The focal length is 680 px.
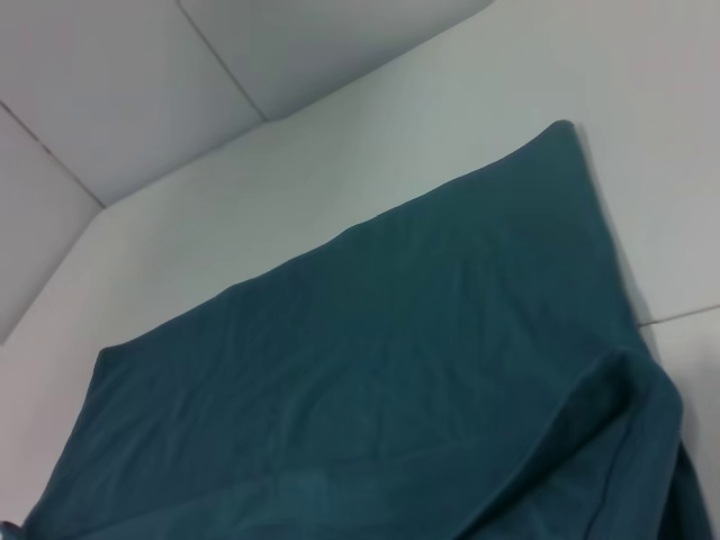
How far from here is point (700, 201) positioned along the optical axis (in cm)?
40.6

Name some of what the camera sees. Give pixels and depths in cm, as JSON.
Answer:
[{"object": "shirt", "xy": [395, 372], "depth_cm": 45.3}]

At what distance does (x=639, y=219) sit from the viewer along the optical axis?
0.424m

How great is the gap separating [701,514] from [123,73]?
95.8cm

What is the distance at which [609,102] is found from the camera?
1.760 ft

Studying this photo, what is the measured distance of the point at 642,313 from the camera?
14.68 inches

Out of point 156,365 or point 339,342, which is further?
point 156,365

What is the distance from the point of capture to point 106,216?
116.8 cm

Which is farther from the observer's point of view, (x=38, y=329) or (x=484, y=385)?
(x=38, y=329)

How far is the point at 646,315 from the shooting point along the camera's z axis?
1.214 ft

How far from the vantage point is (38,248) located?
110.4cm

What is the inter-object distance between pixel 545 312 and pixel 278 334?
9.70 inches

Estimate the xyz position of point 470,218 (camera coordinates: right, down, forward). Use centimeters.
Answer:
(8.0, -4.2, 52.8)

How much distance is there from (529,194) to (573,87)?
0.457 ft

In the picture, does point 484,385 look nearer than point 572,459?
No

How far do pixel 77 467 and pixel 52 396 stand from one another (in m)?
0.186

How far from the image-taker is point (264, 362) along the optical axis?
1.822 ft

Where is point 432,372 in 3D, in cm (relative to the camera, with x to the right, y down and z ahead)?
(4.2, 6.3, 43.2)
